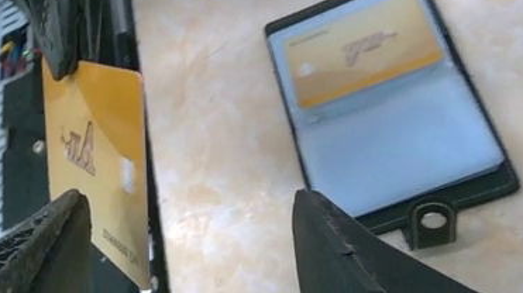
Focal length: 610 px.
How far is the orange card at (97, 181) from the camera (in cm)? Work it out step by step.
Physical size ≈ 5.2 cm
Edge pixels: (92, 62), (100, 250)
Size in the image = √((100 − 92)² + (250 − 62)²) = 188 px
Distance = focal length × physical size ÷ size in the image = 610 × 5.2 ÷ 188 = 16.9 cm
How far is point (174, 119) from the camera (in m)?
0.41
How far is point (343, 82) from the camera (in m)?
0.36
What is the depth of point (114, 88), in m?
0.16
